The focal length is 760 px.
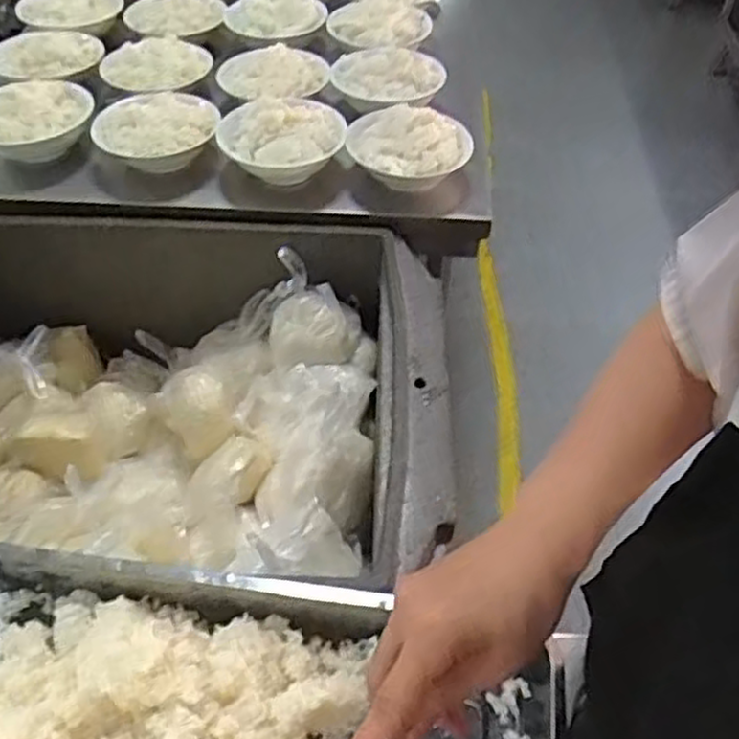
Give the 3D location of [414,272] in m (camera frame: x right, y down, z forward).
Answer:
(0.059, -0.126, 0.990)

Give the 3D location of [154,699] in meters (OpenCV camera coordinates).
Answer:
(-0.155, 0.238, 0.551)

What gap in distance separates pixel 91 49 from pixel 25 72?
0.12m

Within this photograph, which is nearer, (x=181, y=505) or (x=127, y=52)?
(x=181, y=505)

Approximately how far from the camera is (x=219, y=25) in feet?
4.35

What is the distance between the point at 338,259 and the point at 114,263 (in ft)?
1.02

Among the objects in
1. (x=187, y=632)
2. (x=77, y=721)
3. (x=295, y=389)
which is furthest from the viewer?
(x=295, y=389)

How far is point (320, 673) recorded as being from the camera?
23.35 inches

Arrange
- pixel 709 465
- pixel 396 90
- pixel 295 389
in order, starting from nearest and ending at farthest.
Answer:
pixel 709 465 → pixel 295 389 → pixel 396 90

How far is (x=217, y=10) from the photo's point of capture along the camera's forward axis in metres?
1.35

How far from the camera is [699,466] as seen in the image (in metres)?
0.32

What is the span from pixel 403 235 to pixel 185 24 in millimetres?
628

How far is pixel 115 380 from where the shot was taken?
1.10m

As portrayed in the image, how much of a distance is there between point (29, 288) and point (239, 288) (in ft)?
0.95

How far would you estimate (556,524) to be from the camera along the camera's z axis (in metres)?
0.43

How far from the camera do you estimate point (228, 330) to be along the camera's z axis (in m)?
1.13

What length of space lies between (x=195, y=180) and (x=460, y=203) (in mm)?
371

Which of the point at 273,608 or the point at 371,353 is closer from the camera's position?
the point at 273,608

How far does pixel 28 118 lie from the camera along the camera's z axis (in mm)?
1051

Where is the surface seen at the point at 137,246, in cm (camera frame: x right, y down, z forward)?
(-31.4, -16.6, 103.3)

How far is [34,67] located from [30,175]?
20.4cm

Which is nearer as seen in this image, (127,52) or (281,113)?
(281,113)

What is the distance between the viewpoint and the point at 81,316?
1129 mm
